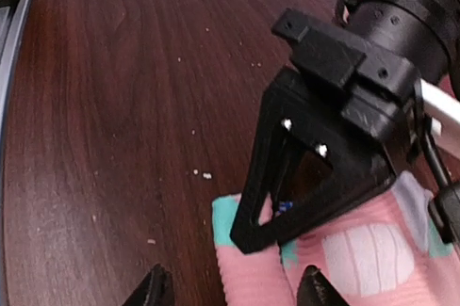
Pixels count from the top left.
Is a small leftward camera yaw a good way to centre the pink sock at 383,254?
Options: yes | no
no
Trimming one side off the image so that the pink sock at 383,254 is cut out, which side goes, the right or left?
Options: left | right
right
